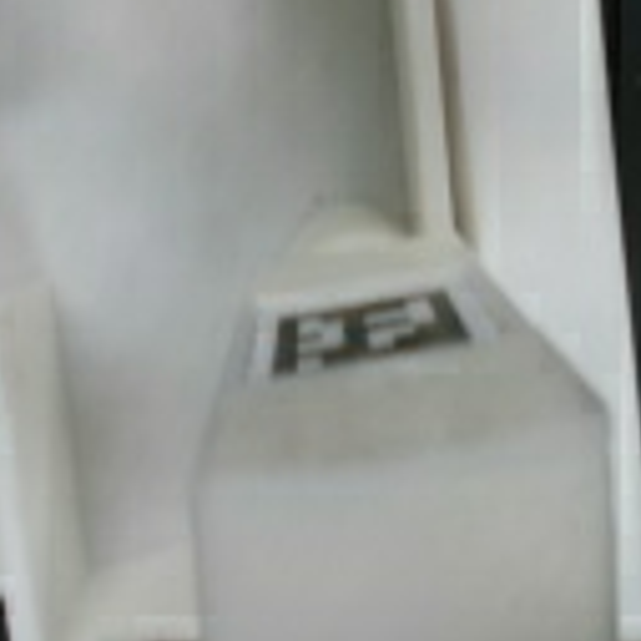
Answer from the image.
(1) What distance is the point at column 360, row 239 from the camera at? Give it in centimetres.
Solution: 12.2 cm
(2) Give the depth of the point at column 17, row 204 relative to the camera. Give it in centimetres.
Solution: 14.1 cm
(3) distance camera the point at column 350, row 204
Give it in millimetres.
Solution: 139 mm
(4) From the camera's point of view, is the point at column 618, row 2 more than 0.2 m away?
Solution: no
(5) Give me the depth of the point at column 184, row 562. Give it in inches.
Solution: 5.5 in
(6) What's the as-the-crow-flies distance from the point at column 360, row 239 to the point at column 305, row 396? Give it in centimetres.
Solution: 5.4 cm
